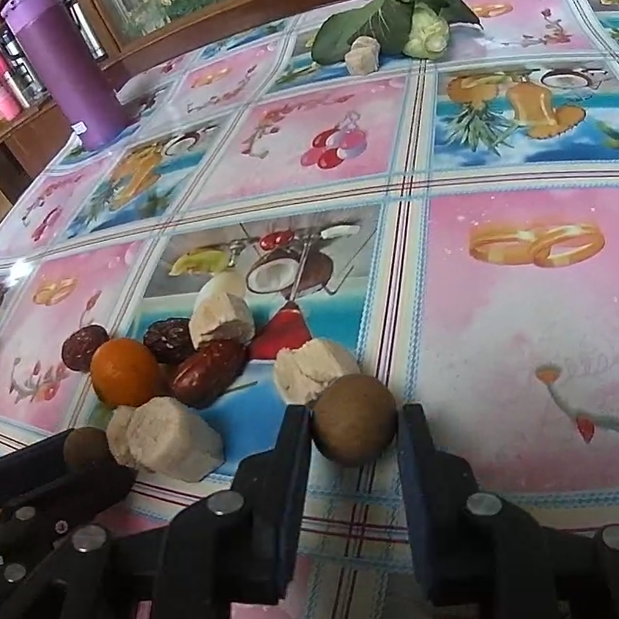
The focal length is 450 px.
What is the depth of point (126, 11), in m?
1.097
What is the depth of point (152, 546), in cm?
6.8
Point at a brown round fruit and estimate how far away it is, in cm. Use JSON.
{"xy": [353, 417], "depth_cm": 11.4}
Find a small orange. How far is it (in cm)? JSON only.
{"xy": [125, 371], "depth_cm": 15.5}
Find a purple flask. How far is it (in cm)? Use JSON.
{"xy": [35, 14], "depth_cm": 29.9}
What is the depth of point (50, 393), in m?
0.196
